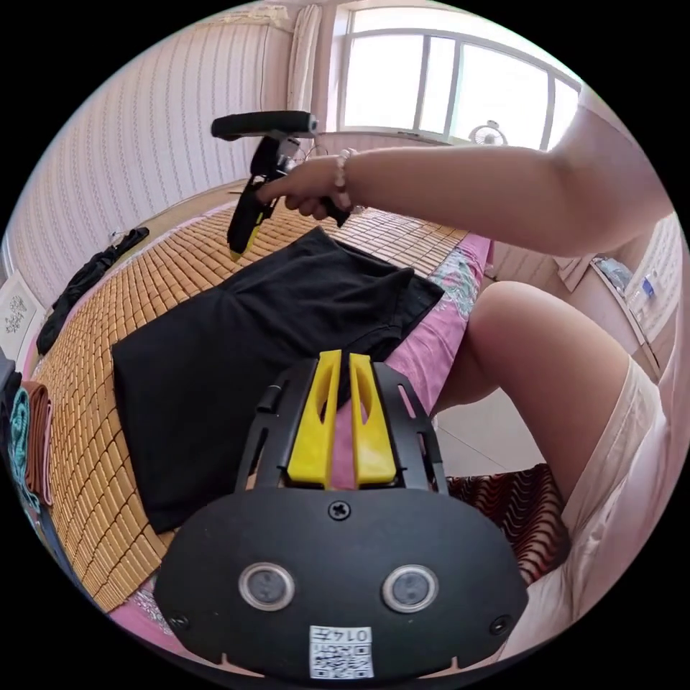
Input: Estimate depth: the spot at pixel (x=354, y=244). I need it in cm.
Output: 46.5 cm.
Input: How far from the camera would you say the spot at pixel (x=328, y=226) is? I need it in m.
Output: 0.528 m.
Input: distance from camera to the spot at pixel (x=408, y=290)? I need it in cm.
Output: 35.6 cm.
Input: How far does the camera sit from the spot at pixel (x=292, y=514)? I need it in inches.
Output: 1.7 in.
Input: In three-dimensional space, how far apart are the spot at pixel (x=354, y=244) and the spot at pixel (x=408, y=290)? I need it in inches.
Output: 8.3 in.
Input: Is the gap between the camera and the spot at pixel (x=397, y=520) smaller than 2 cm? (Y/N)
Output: N.
